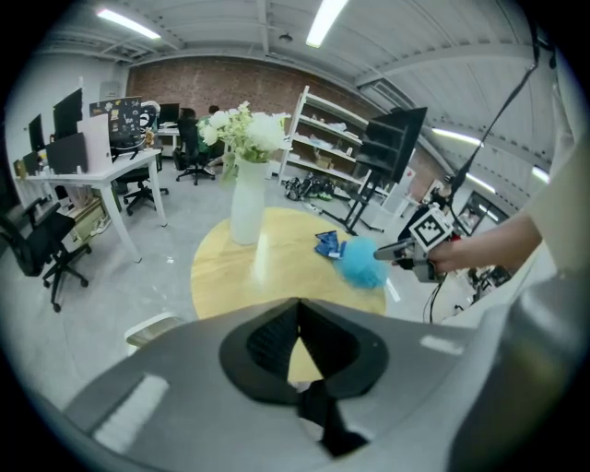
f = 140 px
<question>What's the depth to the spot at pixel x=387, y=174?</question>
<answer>approx. 1.191 m</answer>
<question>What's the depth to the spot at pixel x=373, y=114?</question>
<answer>approx. 2.708 m</answer>
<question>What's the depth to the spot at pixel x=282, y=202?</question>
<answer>approx. 2.310 m</answer>
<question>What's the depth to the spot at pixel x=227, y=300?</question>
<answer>approx. 0.262 m</answer>
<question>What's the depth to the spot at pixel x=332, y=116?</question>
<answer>approx. 2.642 m</answer>
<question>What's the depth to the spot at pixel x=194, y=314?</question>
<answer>approx. 0.711 m</answer>
